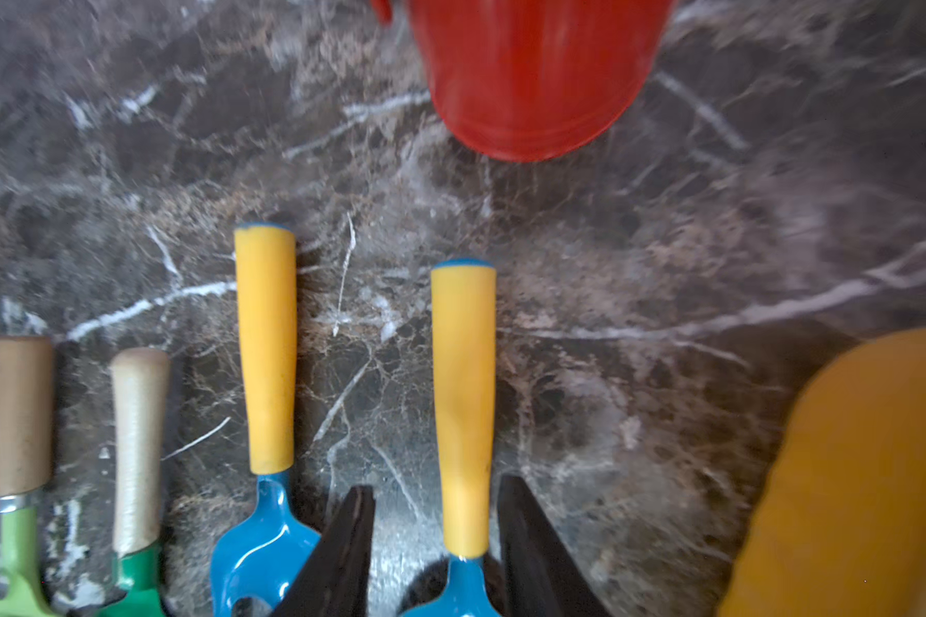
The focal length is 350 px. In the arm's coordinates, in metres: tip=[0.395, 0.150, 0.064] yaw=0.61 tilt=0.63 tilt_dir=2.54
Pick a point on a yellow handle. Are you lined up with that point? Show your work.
Yellow handle: pixel (463, 405)
Spot straight below the gripper: (463, 470)
Error right in the image ≈ 0.000 m
Error up in the image ≈ 0.022 m
Image right, in the arm's axes = (cos(yaw), sin(yaw)) = (cos(0.61), sin(0.61)) = (0.820, 0.573)
Image up, in the arm's axes = (-sin(yaw), cos(yaw)) = (-0.573, 0.820)
Move = error right × image right + error up × image up = 0.000 × (0.820, 0.573) + 0.022 × (-0.573, 0.820) = (-0.013, 0.018) m
Goal = tip + move = (0.395, 0.150) + (-0.013, 0.018) = (0.382, 0.168) m
Length of the move = √((-0.013)² + 0.018²) = 0.022 m
Lined up (within 0.02 m)? 0.022 ≥ 0.02, so no
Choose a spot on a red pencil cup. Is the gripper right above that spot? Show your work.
Red pencil cup: pixel (535, 77)
Spot straight below the gripper: (463, 470)
Error right in the image ≈ 0.027 m
Error up in the image ≈ 0.114 m
Image right, in the arm's axes = (cos(yaw), sin(yaw)) = (cos(0.61), sin(0.61)) = (0.820, 0.573)
Image up, in the arm's axes = (-sin(yaw), cos(yaw)) = (-0.573, 0.820)
Move = error right × image right + error up × image up = 0.027 × (0.820, 0.573) + 0.114 × (-0.573, 0.820) = (-0.043, 0.109) m
Goal = tip + move = (0.395, 0.150) + (-0.043, 0.109) = (0.352, 0.259) m
Length of the move = √((-0.043)² + 0.109²) = 0.117 m
Lined up (within 0.02 m)? 0.117 ≥ 0.02, so no
